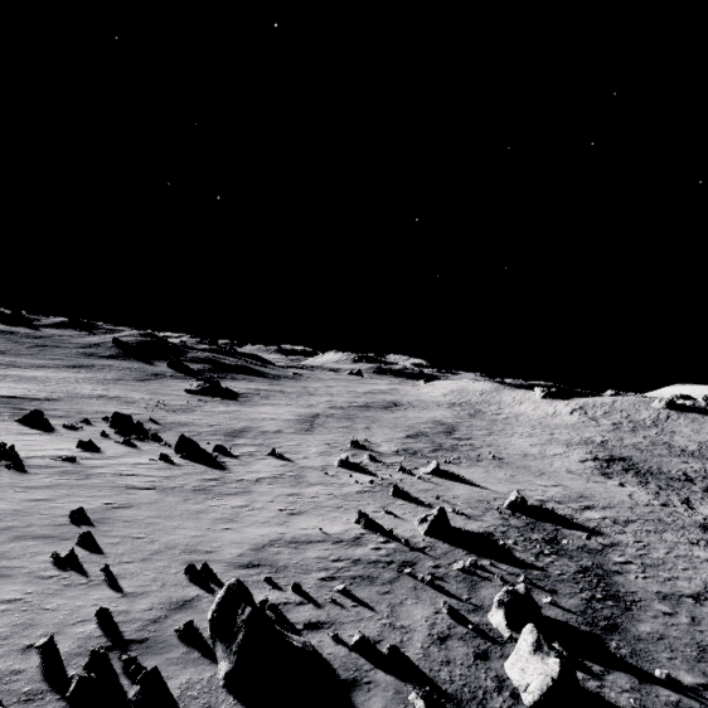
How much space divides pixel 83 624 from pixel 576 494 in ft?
98.3

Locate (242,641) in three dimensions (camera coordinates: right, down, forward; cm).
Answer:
(-200, 522, 709)

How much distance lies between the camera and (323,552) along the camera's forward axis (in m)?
13.8

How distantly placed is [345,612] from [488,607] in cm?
479

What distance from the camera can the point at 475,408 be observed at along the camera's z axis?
78338 mm

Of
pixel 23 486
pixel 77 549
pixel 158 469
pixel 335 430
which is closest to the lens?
pixel 77 549

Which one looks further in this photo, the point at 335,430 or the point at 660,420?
the point at 660,420

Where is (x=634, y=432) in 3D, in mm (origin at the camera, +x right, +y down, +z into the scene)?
(41406, 11794, 57449)

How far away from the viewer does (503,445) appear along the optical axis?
4536 centimetres

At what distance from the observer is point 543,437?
171 ft

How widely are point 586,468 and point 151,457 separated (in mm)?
38098

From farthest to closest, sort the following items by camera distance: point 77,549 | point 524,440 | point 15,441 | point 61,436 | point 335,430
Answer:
point 524,440
point 335,430
point 61,436
point 15,441
point 77,549

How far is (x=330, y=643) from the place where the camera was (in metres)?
8.70

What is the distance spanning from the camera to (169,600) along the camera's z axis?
30.0ft

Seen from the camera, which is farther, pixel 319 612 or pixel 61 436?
pixel 61 436

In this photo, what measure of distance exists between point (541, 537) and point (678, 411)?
6717 cm

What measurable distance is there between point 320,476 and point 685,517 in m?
24.6

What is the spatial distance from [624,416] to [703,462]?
74.2ft

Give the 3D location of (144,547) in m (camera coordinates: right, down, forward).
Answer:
(-6.12, 5.71, 11.77)

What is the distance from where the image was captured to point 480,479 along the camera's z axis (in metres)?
29.1

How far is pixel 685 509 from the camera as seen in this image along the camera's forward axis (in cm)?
2772

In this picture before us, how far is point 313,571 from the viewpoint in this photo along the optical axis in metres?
12.2

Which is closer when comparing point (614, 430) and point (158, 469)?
point (158, 469)
